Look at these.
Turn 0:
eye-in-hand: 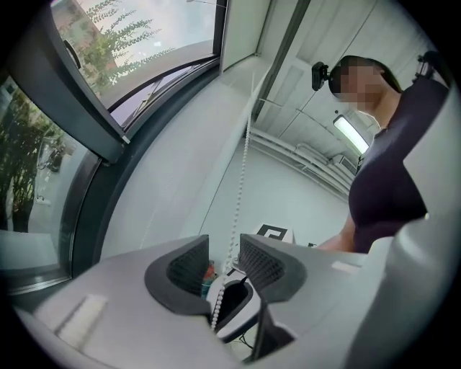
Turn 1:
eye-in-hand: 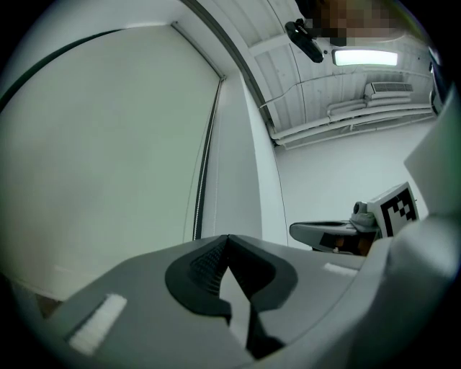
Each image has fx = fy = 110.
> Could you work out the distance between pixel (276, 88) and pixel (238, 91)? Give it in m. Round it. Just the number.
1.1
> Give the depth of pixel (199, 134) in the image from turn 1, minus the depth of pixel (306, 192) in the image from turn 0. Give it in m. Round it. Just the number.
-1.7
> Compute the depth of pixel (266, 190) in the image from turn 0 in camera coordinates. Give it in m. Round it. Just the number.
2.0
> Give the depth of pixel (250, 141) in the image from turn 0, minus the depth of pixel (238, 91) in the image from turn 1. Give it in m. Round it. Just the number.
1.6
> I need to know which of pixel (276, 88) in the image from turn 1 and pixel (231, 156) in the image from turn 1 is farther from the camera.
pixel (276, 88) in the image from turn 1
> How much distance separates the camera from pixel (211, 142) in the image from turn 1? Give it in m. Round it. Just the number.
0.5
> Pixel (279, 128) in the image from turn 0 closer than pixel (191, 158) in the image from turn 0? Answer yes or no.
No
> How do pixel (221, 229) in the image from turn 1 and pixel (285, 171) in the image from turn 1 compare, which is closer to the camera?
pixel (221, 229) in the image from turn 1
